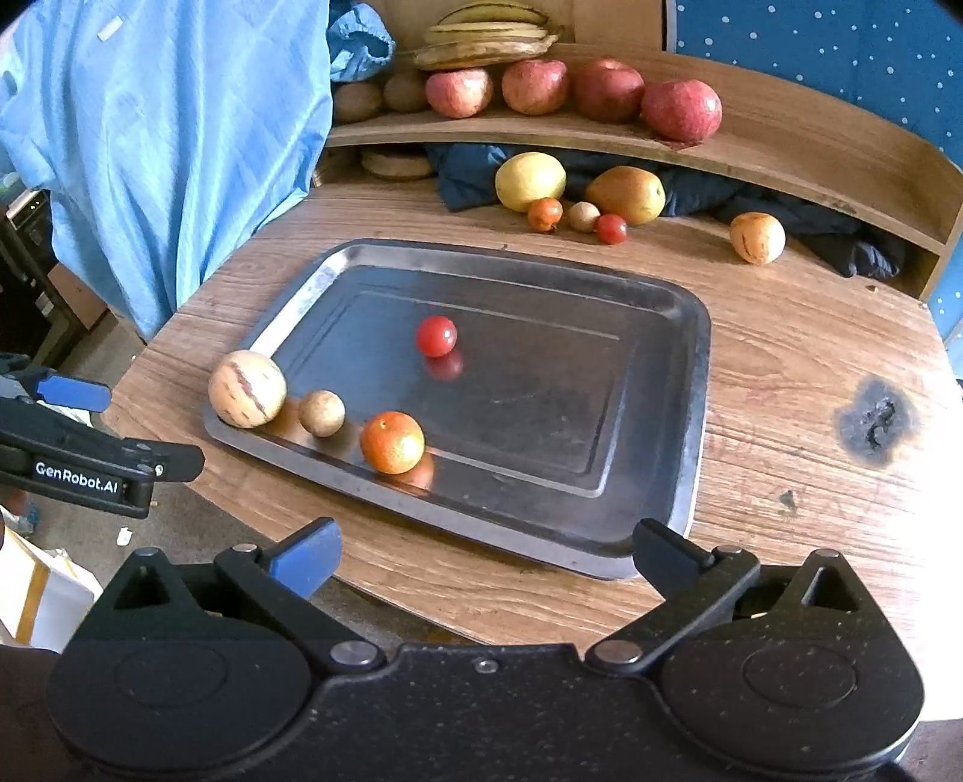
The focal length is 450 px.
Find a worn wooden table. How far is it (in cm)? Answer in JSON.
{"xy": [782, 385], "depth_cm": 23.0}
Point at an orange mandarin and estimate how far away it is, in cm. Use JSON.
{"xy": [392, 442], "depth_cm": 21.2}
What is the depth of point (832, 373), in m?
0.229
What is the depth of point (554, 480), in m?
0.217
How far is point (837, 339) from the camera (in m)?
0.244
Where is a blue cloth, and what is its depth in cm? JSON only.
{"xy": [162, 139], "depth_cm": 28.0}
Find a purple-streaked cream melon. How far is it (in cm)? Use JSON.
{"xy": [247, 398], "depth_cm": 23.2}
